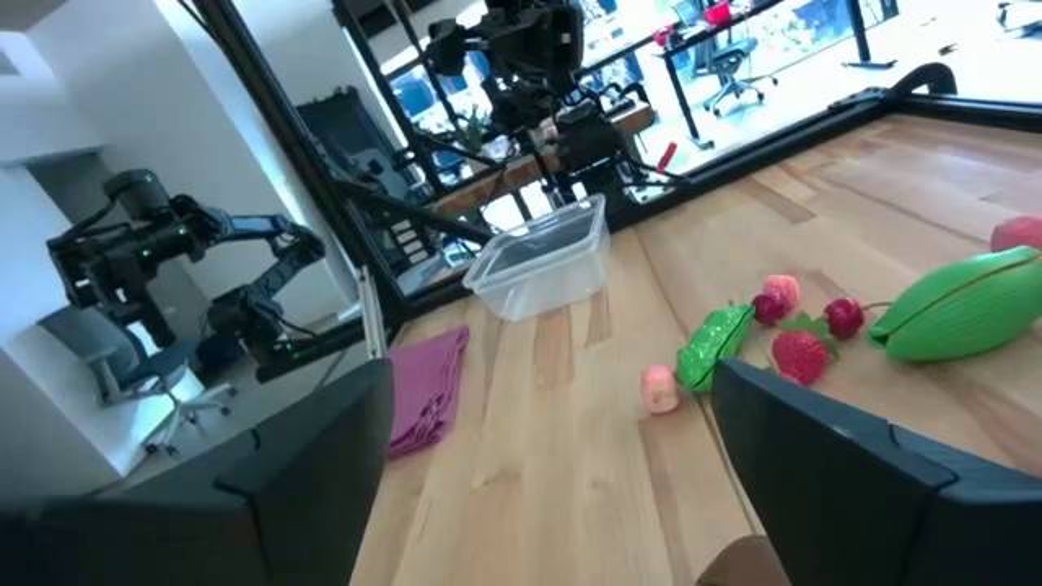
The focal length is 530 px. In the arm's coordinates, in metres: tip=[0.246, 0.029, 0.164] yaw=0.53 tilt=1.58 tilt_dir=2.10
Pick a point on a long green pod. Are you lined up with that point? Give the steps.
Long green pod: at (967, 310)
Going straight down, the gripper lands: below the image
Gap right in the image ≈ 0.181 m
Gap up in the image ≈ 0.159 m
Image right, in the arm's axes = (cos(yaw), sin(yaw)) = (cos(0.53), sin(0.53)) = (0.863, 0.506)
Image up, in the arm's axes = (-sin(yaw), cos(yaw)) = (-0.506, 0.863)
Move = gap right · image right + gap up · image up = 0.181 · (0.863, 0.506) + 0.159 · (-0.506, 0.863) = (0.076, 0.229) m
Goal = tip + move = (0.246, 0.029) + (0.076, 0.229) = (0.322, 0.258) m
Length of the move = √(0.076² + 0.229²) = 0.241 m
Lined up (within 0.02 m)? 0.241 ≥ 0.02, so no
